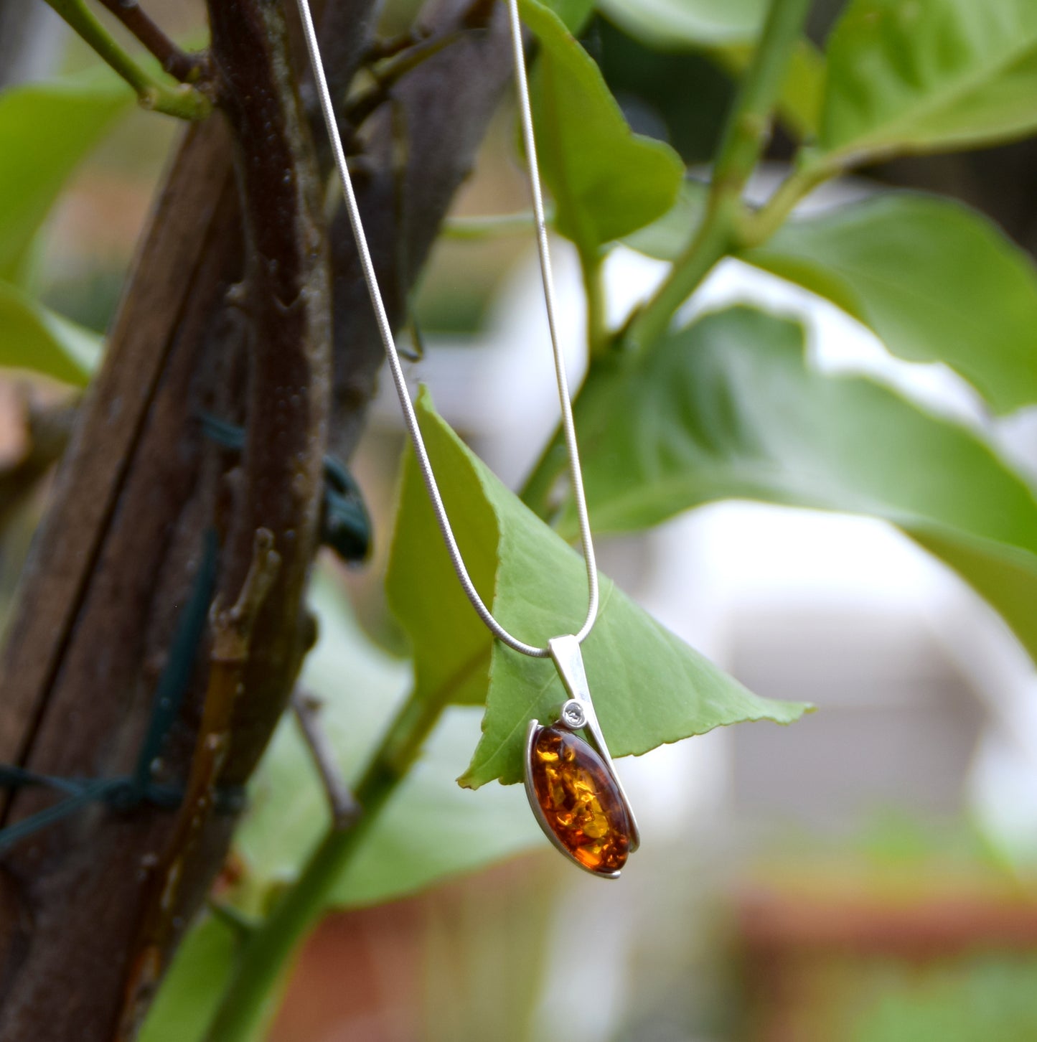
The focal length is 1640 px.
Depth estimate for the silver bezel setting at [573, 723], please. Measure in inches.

9.0 inches

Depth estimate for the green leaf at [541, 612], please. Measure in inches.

8.8 inches

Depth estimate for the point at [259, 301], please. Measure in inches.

9.4 inches

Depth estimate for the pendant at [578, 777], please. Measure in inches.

9.3 inches

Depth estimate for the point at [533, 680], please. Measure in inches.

9.0 inches

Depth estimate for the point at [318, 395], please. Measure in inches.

9.7 inches

